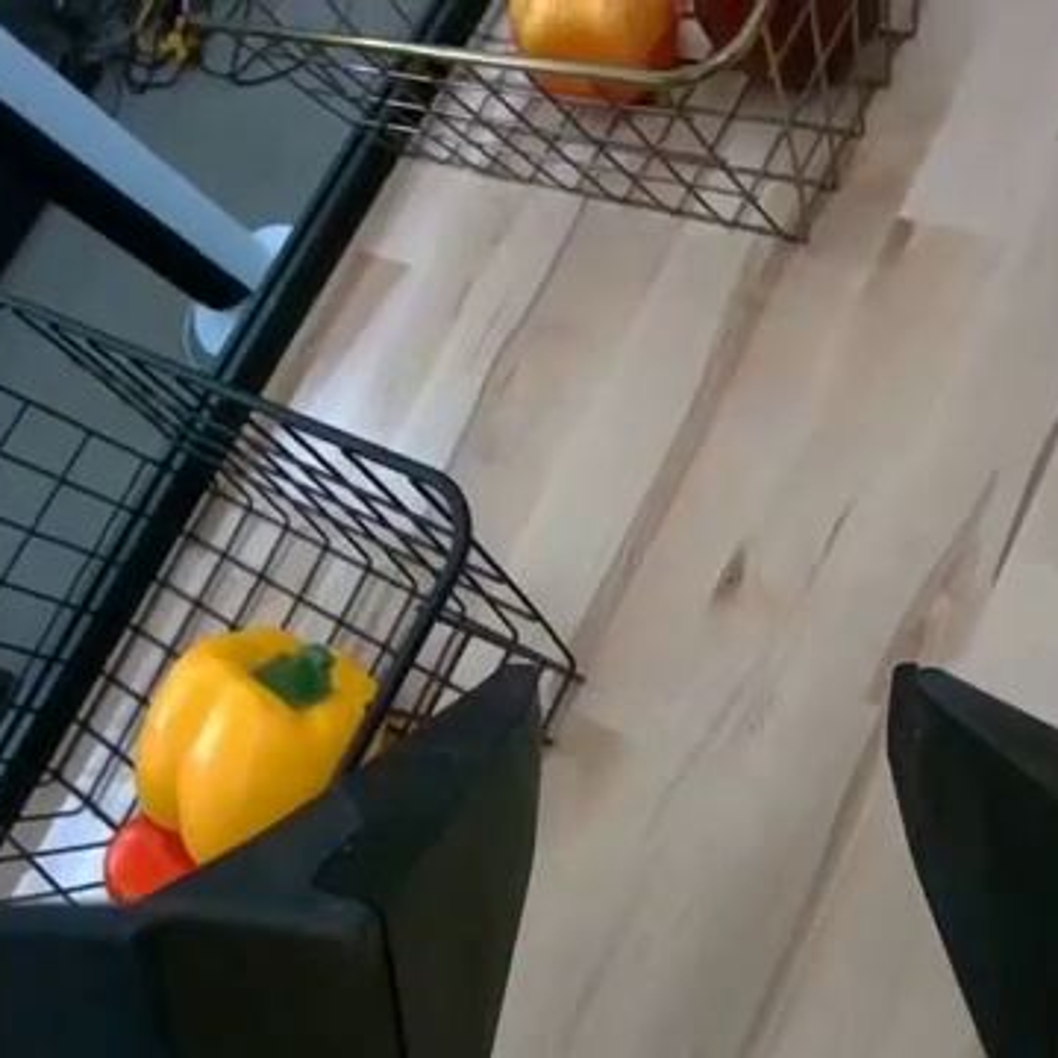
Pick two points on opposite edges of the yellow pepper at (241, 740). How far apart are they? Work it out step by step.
True size ≈ 7.9 cm
Endpoints: (188, 847), (292, 639)
Apparent size = sqrt((292 - 188)^2 + (847 - 639)^2) = 233 px
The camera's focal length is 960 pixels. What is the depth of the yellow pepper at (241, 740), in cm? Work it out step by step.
Distance from the camera = focal length * true size / apparent size = 960 * 7.9 / 233 = 32.5 cm
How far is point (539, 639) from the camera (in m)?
0.366
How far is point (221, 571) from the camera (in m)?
0.449
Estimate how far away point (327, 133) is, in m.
1.990
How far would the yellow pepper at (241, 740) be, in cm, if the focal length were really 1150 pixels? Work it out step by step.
Distance from the camera = focal length * true size / apparent size = 1150 * 7.9 / 233 = 39.0 cm
